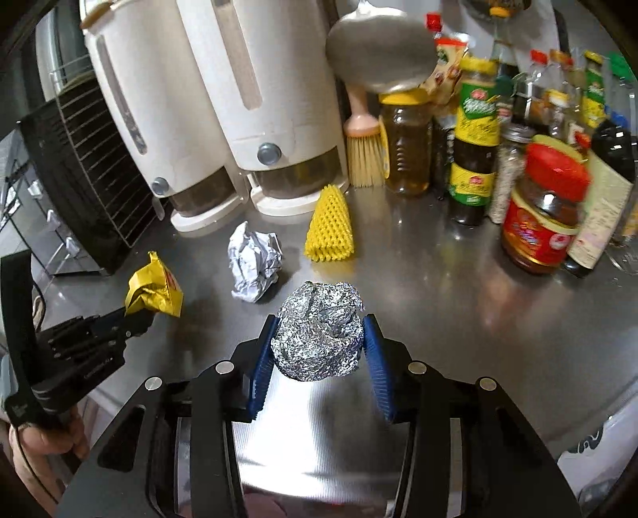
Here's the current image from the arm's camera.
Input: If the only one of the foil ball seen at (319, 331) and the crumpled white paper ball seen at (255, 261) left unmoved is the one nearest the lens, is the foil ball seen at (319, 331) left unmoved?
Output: yes
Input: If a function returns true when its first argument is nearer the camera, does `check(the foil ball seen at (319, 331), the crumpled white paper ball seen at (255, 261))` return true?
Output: yes
